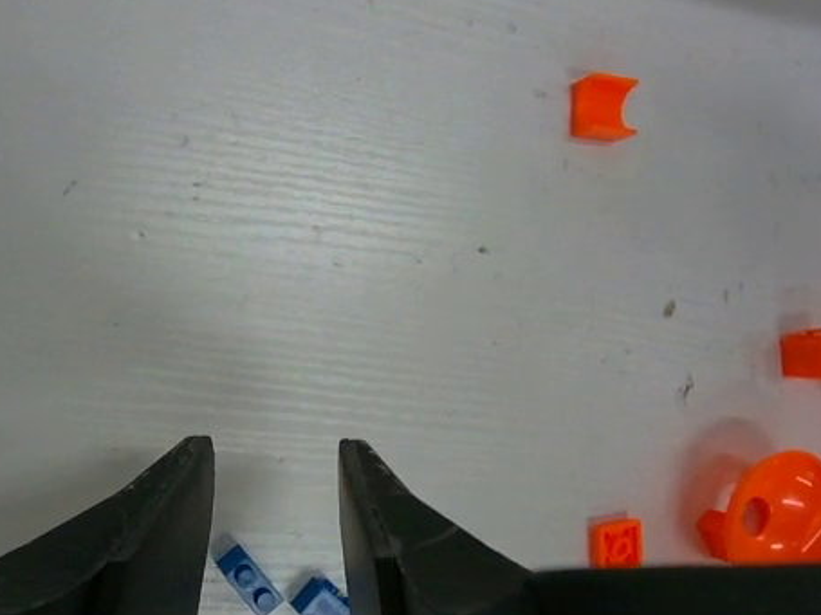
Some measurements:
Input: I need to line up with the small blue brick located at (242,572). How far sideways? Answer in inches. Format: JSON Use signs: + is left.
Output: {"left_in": 0.5}
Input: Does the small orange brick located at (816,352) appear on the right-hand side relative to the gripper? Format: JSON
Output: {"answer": true}
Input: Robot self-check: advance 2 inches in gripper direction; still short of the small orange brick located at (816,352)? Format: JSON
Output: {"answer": true}
